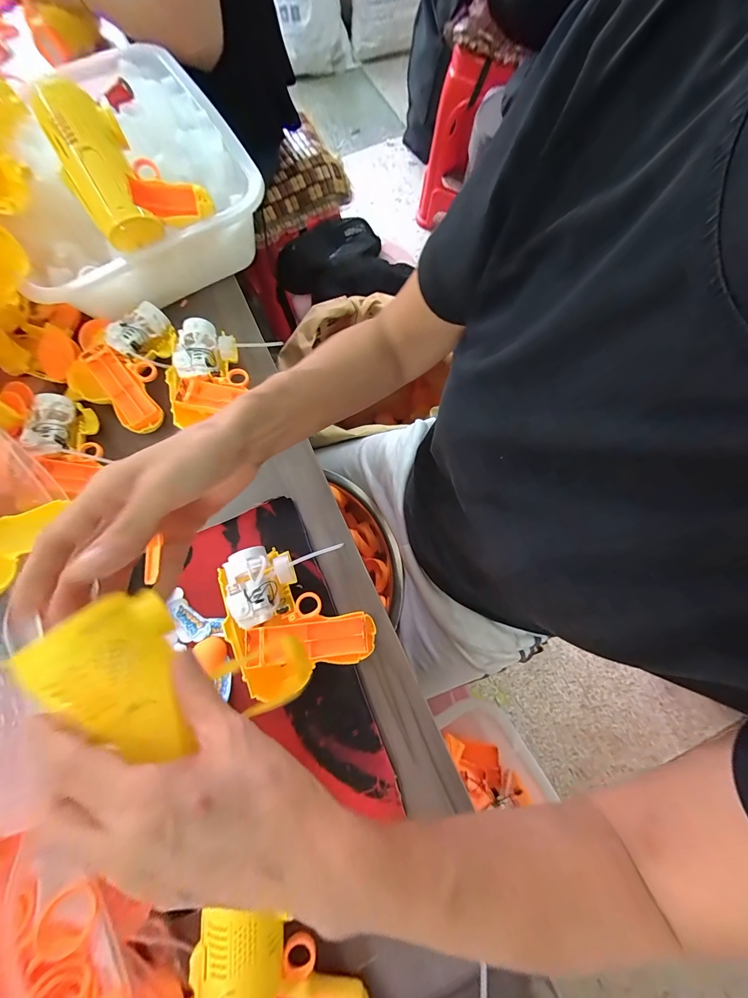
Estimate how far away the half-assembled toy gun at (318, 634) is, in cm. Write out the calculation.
Endpoints: (255, 546), (311, 673)
Physical span ≈ 13.1 cm
Span in pixels = sqrt((311 - 255)^2 + (673 - 546)^2) = 139 px
Focal length ≈ 330 px
Depth = focal length * physical span / span in pixels = 330 * 13.1 / 139 = 31.1 cm
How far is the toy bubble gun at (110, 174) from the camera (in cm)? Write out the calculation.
Endpoints: (34, 84), (198, 221)
Physical span ≈ 23.1 cm
Span in pixels = sqrt((198 - 34)^2 + (221 - 84)^2) = 214 px
Depth = focal length * physical span / span in pixels = 330 * 23.1 / 214 = 35.6 cm
